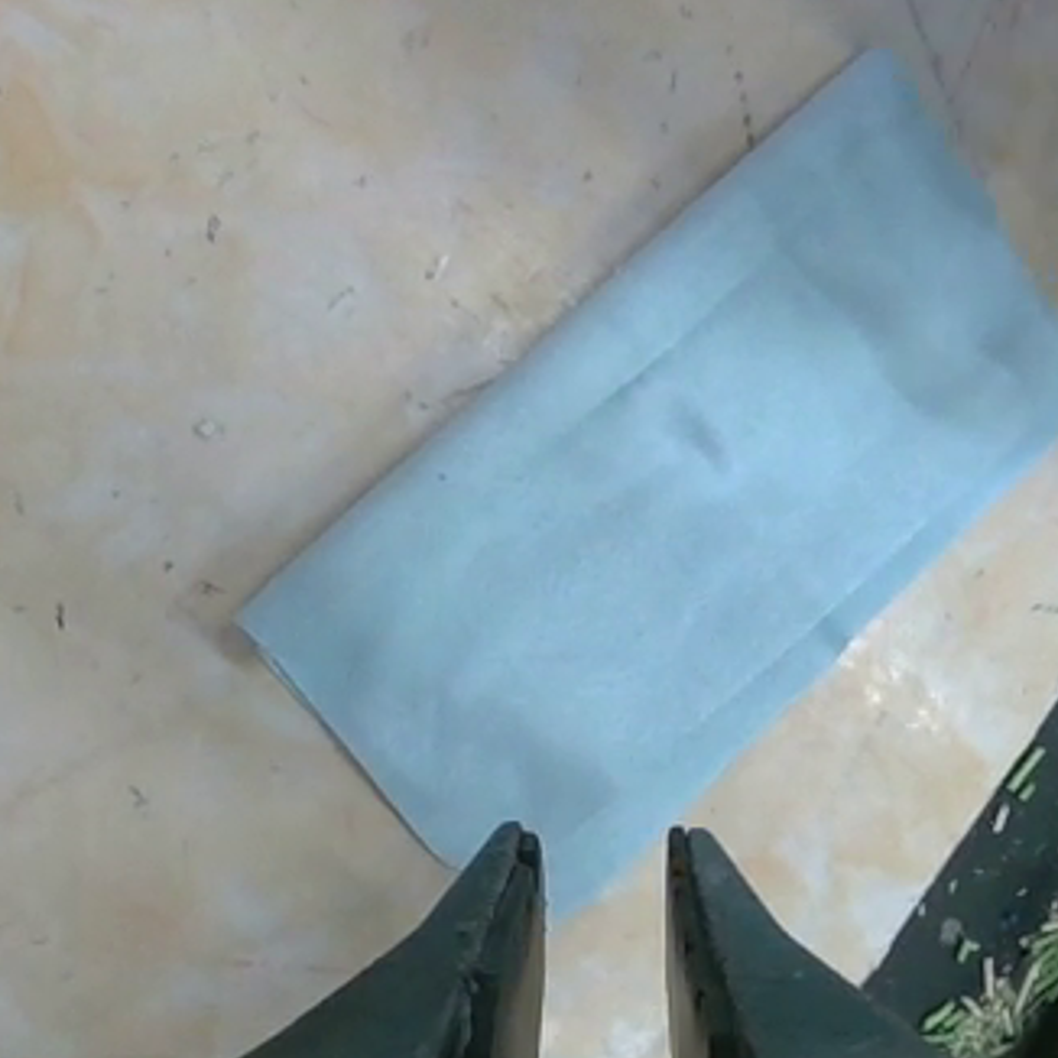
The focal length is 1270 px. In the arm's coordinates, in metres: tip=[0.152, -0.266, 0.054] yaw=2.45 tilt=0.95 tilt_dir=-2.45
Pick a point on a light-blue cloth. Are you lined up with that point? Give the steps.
Light-blue cloth: pixel (605, 576)
Going straight down, the gripper lands at: (537, 842)
Offset right in the picture ≈ 0.010 m
Offset up in the picture ≈ 0.040 m
Picture right, in the arm's axes = (cos(yaw), sin(yaw)) = (cos(2.45), sin(2.45)) = (-0.770, 0.638)
Picture up, in the arm's axes = (-sin(yaw), cos(yaw)) = (-0.638, -0.770)
Move = offset right × picture right + offset up × picture up = 0.010 × (-0.770, 0.638) + 0.040 × (-0.638, -0.770) = (-0.033, -0.024) m
Target = tip + move = (0.152, -0.266) + (-0.033, -0.024) = (0.119, -0.290) m
Length of the move = √((-0.033)² + (-0.024)²) = 0.041 m
Lined up (within 0.02 m)? 0.041 ≥ 0.02, so no
